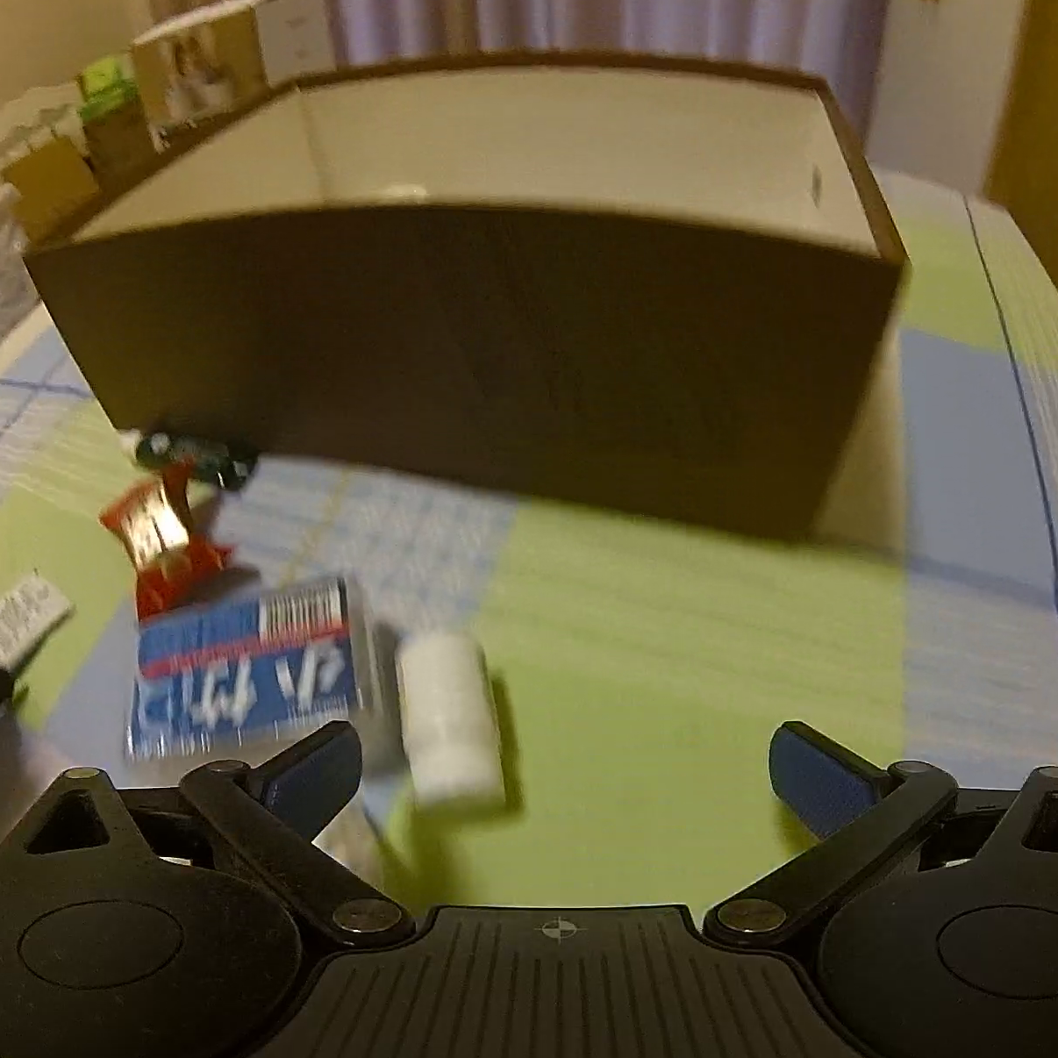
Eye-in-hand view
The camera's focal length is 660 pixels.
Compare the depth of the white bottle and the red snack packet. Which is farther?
The red snack packet
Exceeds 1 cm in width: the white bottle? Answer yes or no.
Yes
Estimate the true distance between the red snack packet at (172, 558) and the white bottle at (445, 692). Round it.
12 cm
